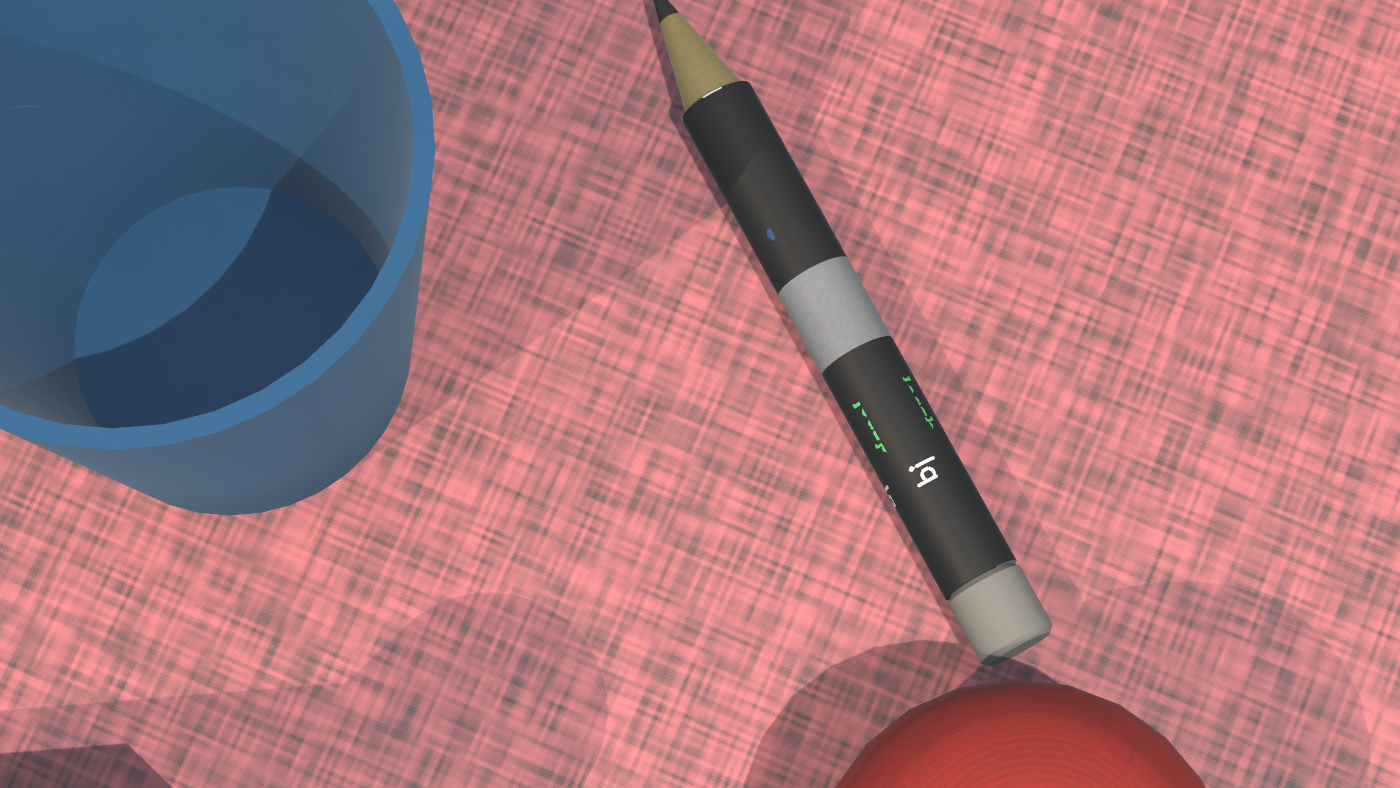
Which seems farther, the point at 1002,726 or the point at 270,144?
the point at 270,144

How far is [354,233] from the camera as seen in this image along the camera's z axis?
1.690 ft

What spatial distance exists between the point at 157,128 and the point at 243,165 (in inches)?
0.79

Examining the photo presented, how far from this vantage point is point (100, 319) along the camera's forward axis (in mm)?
513

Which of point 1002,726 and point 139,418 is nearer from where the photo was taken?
point 1002,726

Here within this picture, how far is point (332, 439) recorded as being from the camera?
46.7 centimetres

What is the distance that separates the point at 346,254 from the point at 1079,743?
156 millimetres

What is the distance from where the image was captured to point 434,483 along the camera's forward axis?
1.671 feet

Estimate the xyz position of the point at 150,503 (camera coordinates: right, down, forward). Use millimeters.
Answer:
(-92, 18, 509)

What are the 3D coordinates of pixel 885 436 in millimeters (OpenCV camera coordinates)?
(31, 7, 498)

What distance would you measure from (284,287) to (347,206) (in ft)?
0.06

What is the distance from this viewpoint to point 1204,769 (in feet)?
1.63

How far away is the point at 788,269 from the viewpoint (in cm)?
50.6

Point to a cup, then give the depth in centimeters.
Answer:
(210,239), 51.6 centimeters

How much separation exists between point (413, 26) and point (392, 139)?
0.08 metres

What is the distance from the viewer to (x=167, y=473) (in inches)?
17.40

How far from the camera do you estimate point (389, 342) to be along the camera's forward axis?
1.459 ft

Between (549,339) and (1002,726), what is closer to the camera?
(1002,726)
